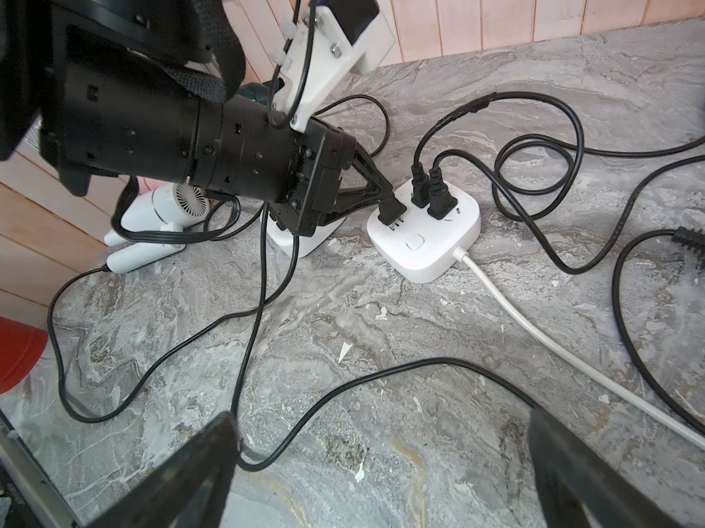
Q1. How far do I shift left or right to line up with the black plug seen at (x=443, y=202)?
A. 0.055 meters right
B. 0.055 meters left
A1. A

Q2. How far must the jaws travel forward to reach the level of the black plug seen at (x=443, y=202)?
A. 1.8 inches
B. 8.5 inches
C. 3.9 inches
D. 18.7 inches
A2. B

